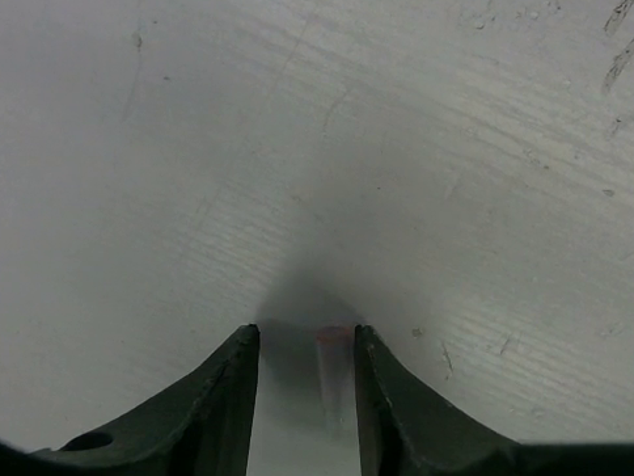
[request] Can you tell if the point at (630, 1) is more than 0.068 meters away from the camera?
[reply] yes
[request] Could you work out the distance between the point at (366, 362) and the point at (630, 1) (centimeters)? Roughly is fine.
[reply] 11
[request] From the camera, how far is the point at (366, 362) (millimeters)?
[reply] 123
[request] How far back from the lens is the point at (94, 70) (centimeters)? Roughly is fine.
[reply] 14
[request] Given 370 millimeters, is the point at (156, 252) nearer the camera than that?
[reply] yes
